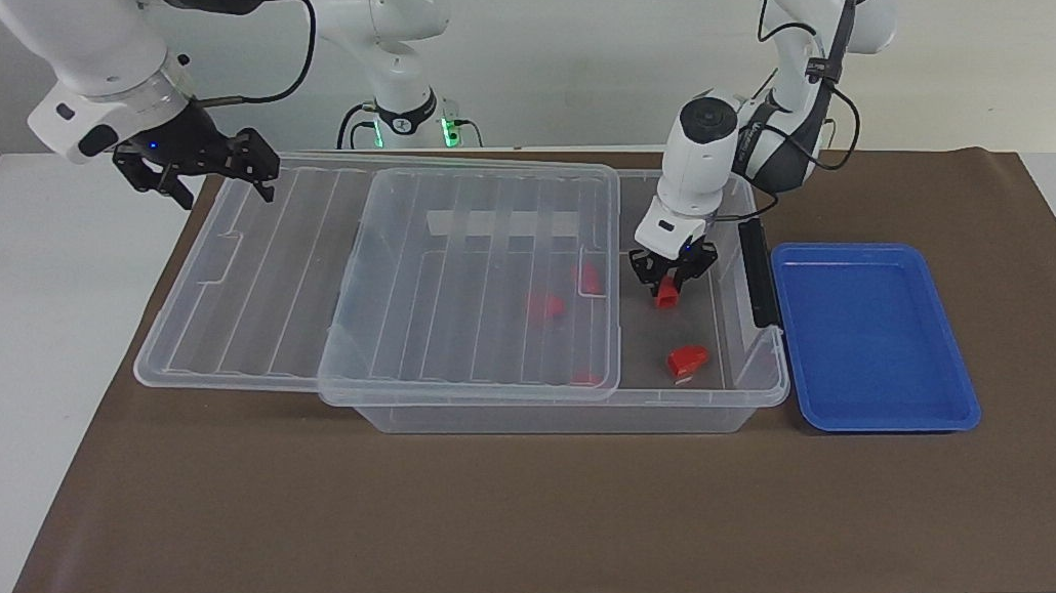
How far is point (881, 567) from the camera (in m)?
0.81
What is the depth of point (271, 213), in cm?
90.2
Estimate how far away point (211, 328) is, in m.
0.79
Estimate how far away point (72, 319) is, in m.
1.00
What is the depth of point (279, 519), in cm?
83.4
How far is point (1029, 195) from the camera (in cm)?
121.0
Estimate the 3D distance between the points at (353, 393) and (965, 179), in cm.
115.5
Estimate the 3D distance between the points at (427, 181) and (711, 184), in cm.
43.6
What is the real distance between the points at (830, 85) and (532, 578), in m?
0.72
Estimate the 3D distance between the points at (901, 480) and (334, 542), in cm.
77.1
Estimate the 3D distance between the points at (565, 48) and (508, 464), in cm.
126.5
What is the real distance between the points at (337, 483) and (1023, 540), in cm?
92.6
